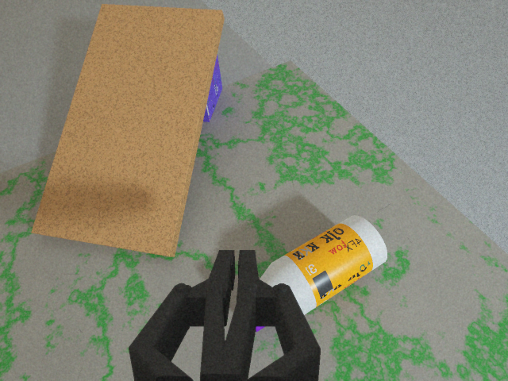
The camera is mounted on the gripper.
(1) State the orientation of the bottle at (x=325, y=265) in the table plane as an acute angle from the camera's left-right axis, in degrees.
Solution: 30
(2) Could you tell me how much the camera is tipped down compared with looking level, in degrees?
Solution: 55
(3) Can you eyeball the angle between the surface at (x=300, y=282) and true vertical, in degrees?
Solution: 73
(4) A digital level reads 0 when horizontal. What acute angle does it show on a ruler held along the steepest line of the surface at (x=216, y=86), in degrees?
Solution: 90
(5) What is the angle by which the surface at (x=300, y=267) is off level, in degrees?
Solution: 6
